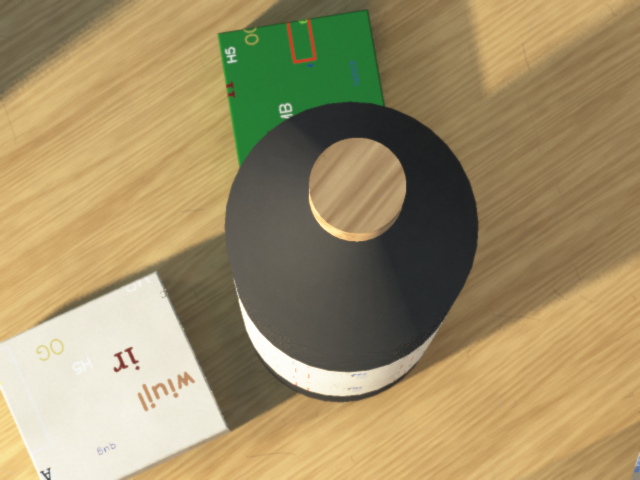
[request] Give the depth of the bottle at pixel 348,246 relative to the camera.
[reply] The camera is 0.652 meters from the bottle at pixel 348,246.
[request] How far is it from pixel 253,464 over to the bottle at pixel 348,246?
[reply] I'd say 0.296 meters.
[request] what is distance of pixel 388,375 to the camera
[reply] It's 0.838 meters away.
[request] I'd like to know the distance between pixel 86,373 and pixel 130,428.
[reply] Estimated: 0.031 meters.
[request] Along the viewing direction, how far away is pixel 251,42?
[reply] 0.929 meters from the camera.
